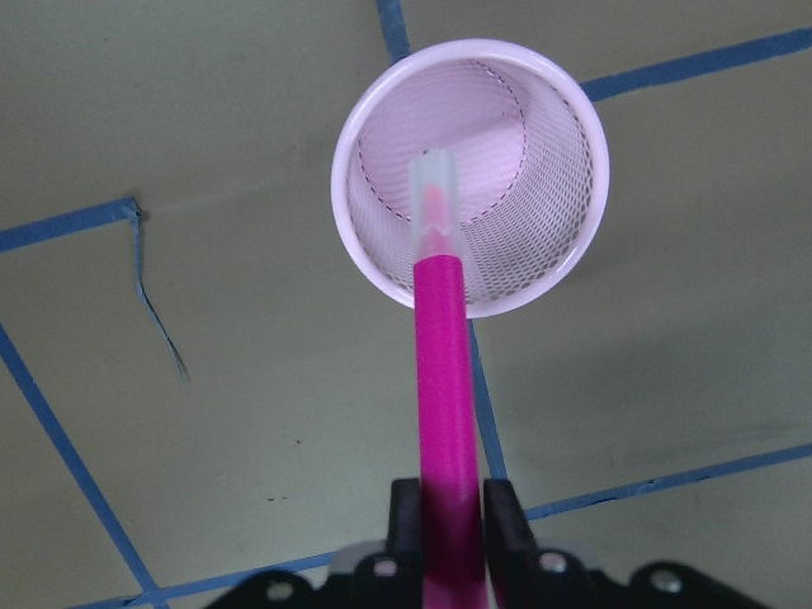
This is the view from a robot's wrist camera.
* **gap fingertips the pink pen at (449, 478):** 2.3 centimeters
